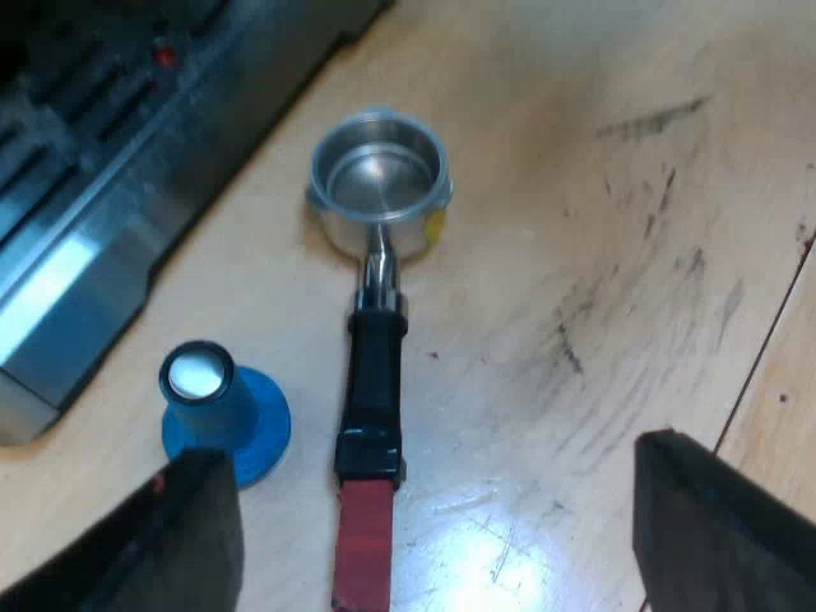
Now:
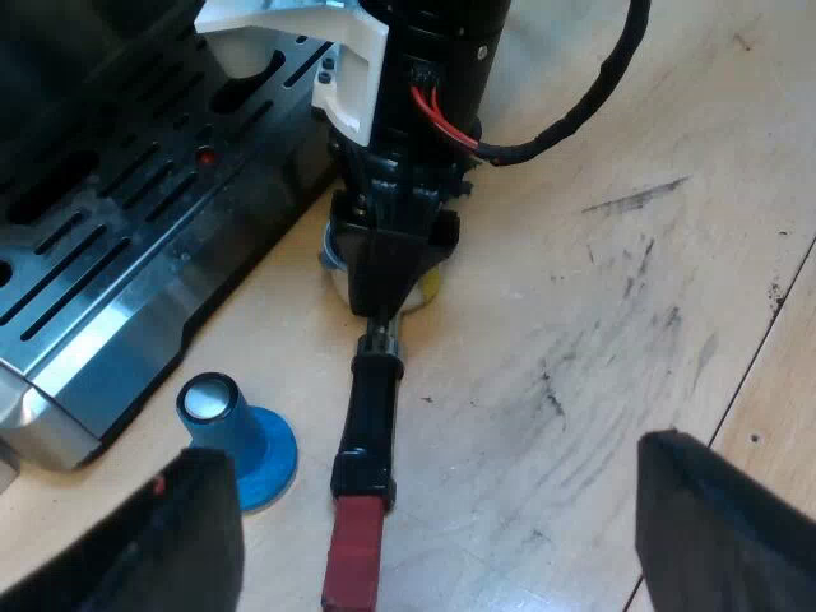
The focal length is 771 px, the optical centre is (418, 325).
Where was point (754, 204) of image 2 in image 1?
[780, 132]
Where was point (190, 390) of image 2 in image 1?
[174, 364]
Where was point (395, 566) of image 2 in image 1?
[406, 545]
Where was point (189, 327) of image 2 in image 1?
[153, 269]
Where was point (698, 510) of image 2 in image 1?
on the gripper
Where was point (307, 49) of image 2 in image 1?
out of view
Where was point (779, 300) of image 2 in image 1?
[807, 243]
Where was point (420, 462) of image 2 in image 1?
[428, 427]
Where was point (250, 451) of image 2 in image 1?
[243, 427]
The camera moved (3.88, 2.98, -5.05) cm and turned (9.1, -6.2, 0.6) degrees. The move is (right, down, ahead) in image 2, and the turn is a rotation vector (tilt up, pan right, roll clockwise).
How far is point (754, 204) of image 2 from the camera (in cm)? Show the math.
In image 1: (780, 132)
Lens distortion: small
With the camera's turn undone = (780, 132) rotated by (-9.1, 6.2, -0.6) degrees = (874, 247)
Disparity in x = 874 - 754 = 120 px
Pixels from centre = 874 - 418 = 456 px
Depth = (focal length * move right - pixels from centre * move ahead) / disparity = (771 * 3.88 - 456 * (-5.05)) / 120 = (2991.48 - (-2302.8)) / 120 = 5294.28 / 120 = 44.1 cm
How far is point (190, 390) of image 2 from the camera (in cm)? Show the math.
In image 1: (174, 364)
Lens distortion: small
With the camera's turn undone = (174, 364) rotated by (-9.1, 6.2, -0.6) degrees = (260, 488)
Disparity in y = 488 - 390 = 98 px
Pixels from centre = 488 - 325 = 163 px
Depth = (focal length * move down - pixels from centre * move ahead) / disparity = (771 * 2.98 - 163 * (-5.05)) / 98 = (2297.58 - (-823.15)) / 98 = 3120.73 / 98 = 31.8 cm
